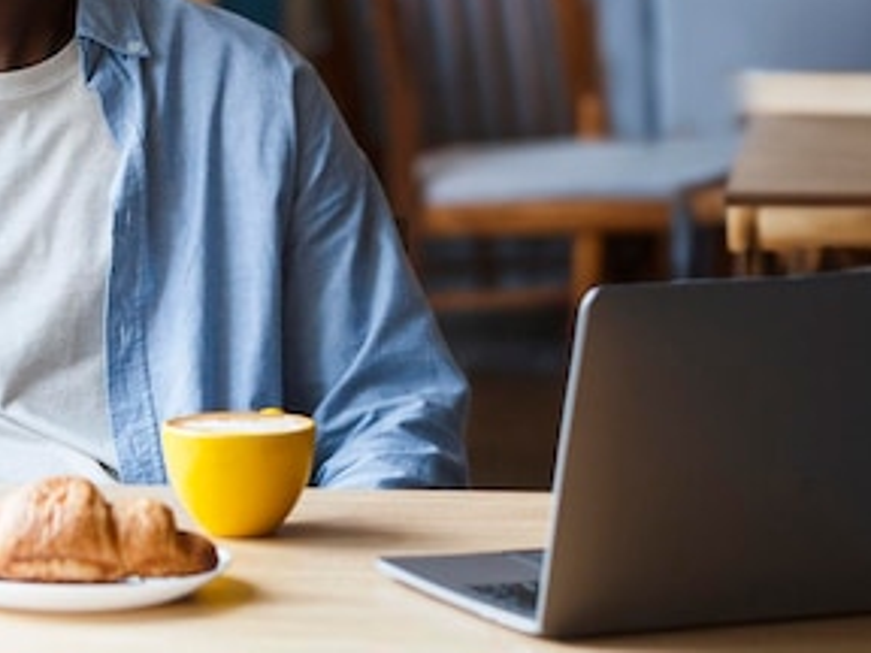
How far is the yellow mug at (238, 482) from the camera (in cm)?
238.4
